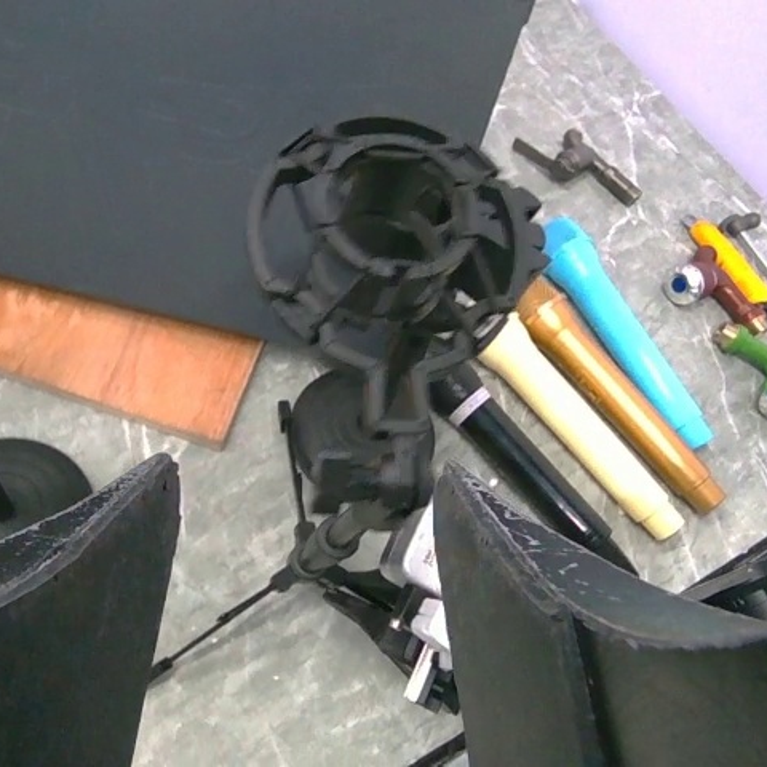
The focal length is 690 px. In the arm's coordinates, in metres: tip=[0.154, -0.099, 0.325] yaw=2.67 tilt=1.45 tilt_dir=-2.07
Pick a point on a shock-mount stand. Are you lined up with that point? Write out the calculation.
Shock-mount stand: at (424, 235)
Going straight down, the gripper lands at: (208, 691)
Gap right in the picture: about 0.056 m
Gap up in the picture: about 0.139 m
Picture right, in the arm's axes = (cos(yaw), sin(yaw)) = (cos(2.67), sin(2.67)) = (-0.891, 0.454)
Picture up, in the arm's axes = (-sin(yaw), cos(yaw)) = (-0.454, -0.891)
Move = gap right * picture right + gap up * picture up = 0.056 * (-0.891, 0.454) + 0.139 * (-0.454, -0.891) = (-0.113, -0.098) m
Target = tip + move = (0.154, -0.099) + (-0.113, -0.098) = (0.041, -0.197) m
Length of the move = sqrt((-0.113)^2 + (-0.098)^2) = 0.150 m
Lined up (within 0.02 m)? 0.150 >= 0.02, so no
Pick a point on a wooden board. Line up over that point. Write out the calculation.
Wooden board: at (151, 366)
Going straight down, the gripper lands at: (208, 691)
Gap right in the picture: about -0.064 m
Gap up in the picture: about 0.213 m
Picture right, in the arm's axes = (cos(yaw), sin(yaw)) = (cos(2.67), sin(2.67)) = (-0.891, 0.454)
Picture up, in the arm's axes = (-sin(yaw), cos(yaw)) = (-0.454, -0.891)
Move = gap right * picture right + gap up * picture up = -0.064 * (-0.891, 0.454) + 0.213 * (-0.454, -0.891) = (-0.040, -0.219) m
Target = tip + move = (0.154, -0.099) + (-0.040, -0.219) = (0.114, -0.318) m
Length of the move = sqrt((-0.040)^2 + (-0.219)^2) = 0.223 m
Lined up to begin with (within 0.02 m)? 0.223 >= 0.02, so no
